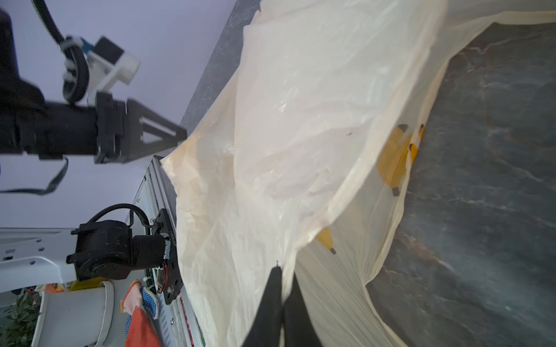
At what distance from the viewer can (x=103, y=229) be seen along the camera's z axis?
341 mm

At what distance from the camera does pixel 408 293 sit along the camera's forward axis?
16.1cm

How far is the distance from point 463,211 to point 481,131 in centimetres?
6.1

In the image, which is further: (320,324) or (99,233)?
(99,233)

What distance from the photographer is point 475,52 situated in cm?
16.5

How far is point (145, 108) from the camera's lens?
237mm

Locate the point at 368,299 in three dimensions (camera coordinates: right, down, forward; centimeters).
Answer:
(8.0, 11.2, 17.7)

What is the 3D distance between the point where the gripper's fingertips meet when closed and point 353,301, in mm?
130

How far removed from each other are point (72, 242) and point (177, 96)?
1.249ft

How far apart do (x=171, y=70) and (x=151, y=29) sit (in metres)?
0.088

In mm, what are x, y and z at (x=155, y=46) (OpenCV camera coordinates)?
(-307, -278, 476)

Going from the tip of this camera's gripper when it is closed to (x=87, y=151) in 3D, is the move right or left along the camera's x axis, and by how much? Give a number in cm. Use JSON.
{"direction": "left", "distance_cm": 21.5}

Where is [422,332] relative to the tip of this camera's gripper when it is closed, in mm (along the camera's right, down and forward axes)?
(110, 69, 56)

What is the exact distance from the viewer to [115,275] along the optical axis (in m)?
0.338

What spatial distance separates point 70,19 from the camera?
390mm

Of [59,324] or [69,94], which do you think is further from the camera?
[59,324]

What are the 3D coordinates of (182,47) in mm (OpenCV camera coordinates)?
(-254, -292, 506)

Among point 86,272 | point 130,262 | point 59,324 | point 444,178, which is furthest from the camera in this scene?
point 59,324

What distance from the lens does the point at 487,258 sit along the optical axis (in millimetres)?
137

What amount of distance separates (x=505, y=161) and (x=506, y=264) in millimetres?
67

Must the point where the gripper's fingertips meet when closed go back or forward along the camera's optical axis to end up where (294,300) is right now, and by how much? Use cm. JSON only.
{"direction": "back", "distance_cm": 2.3}

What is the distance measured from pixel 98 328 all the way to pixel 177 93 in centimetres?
65.0

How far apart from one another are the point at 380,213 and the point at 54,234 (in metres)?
0.488

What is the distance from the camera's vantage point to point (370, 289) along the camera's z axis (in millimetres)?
178

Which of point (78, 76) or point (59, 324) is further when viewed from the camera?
point (59, 324)

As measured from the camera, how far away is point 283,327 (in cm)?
6.3

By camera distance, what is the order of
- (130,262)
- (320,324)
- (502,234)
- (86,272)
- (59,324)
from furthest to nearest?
(59,324) > (130,262) > (86,272) > (320,324) > (502,234)
